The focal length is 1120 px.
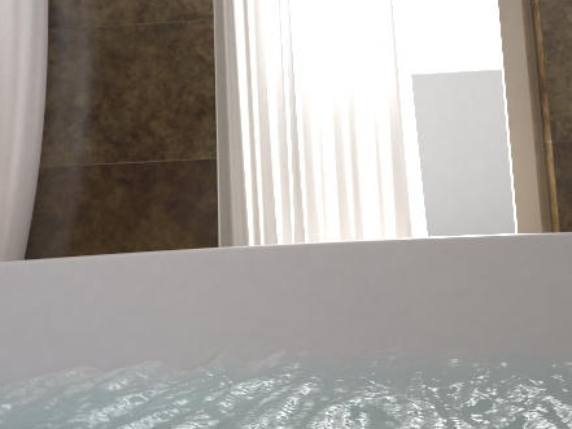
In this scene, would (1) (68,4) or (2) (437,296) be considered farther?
(1) (68,4)

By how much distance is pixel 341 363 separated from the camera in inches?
54.1

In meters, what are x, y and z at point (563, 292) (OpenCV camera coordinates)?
(0.34, 0.09, 1.42)

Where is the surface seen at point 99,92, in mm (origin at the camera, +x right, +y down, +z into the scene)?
(-484, -313, 2879)

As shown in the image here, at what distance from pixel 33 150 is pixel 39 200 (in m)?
0.27

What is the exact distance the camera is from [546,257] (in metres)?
1.45

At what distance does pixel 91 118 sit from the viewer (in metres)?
2.88

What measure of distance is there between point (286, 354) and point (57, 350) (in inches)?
10.5

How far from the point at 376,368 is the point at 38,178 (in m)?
1.77

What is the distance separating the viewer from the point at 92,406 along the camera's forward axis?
1.11 m

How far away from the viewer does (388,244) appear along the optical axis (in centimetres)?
149

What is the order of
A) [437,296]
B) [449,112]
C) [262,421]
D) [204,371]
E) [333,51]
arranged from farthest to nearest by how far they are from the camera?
[449,112] > [333,51] > [437,296] > [204,371] > [262,421]

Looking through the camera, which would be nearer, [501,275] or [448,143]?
[501,275]

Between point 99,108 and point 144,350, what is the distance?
159cm

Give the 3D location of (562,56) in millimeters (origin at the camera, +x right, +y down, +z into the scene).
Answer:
(685, -393, 2792)

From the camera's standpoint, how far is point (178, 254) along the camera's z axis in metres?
1.46

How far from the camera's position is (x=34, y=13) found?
103 inches

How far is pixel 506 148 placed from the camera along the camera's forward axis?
17.6 feet

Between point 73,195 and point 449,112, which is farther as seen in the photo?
point 449,112

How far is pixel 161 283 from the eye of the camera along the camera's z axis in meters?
1.43

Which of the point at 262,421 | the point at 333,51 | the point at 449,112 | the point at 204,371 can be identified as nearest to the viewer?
the point at 262,421

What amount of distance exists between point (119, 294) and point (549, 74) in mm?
1694

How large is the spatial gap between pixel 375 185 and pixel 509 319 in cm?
139
